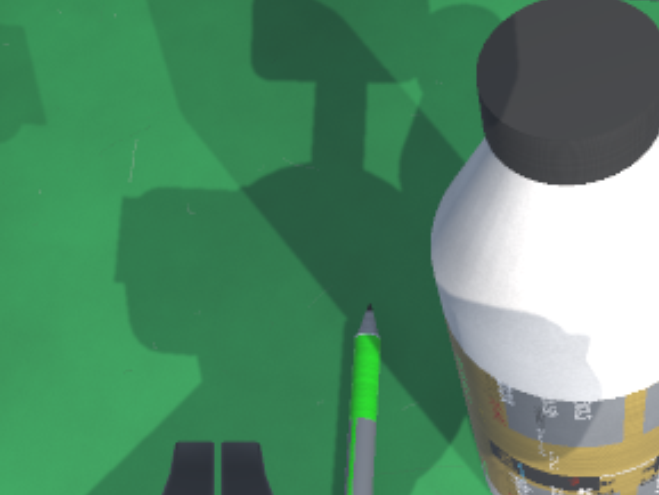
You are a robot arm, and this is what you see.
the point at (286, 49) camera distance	44.2 cm
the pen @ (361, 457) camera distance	33.9 cm
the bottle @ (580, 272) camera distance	20.6 cm
